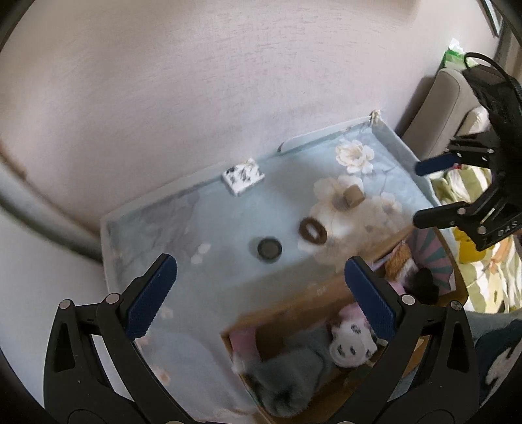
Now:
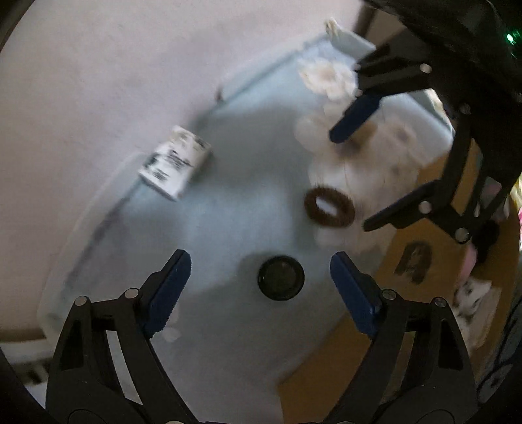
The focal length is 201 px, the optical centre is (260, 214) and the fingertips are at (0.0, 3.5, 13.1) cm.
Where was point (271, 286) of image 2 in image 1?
[263, 251]
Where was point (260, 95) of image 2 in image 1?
[304, 156]
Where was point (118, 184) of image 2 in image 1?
[205, 173]
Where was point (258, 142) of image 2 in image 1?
[290, 183]
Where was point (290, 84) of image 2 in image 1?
[326, 154]
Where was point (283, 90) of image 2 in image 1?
[319, 156]
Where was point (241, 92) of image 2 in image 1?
[293, 150]
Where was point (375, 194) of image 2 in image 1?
[346, 237]
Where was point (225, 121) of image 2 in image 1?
[278, 165]
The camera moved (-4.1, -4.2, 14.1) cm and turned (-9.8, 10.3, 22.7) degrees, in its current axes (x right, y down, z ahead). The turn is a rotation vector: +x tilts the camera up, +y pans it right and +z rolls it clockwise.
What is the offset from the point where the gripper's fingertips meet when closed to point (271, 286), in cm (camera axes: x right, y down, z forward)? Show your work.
In image 1: (263, 251)
Lens distortion: small
With the camera's turn undone = (263, 251) rotated by (9.8, -10.3, -22.7) degrees = (235, 220)
Disparity in y = 220 − 286 = -66 px
Pixels from centre = 220 − 214 = 6 px
Depth = (focal length × move down − pixels from centre × move ahead) / disparity = (201 × (-4.2) − 6 × 14.1) / (-66) = (-844.2 − 84.6) / (-66) = -928.8 / (-66) = 14.1 cm
Right of the camera ≈ 0.8 cm
Down from the camera ≈ 5.3 cm
Offset = (right, down, depth) − fingertips = (0.8, 5.3, 14.1) − (0.0, 3.5, 13.1) = (0.8, 1.8, 1.0) cm
Between the fingers? no
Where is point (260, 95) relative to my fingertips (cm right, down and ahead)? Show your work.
In image 1: (304, 156)
Lens distortion: too large to triangulate
Depth by eye ≈ 20.6 cm
Right of the camera ≈ 0.0 cm
Down from the camera ≈ -13.9 cm
Offset = (right, down, depth) − fingertips = (0.0, -13.9, 20.6) − (0.0, 3.5, 13.1) = (0.0, -17.4, 7.5) cm
Between the fingers? no
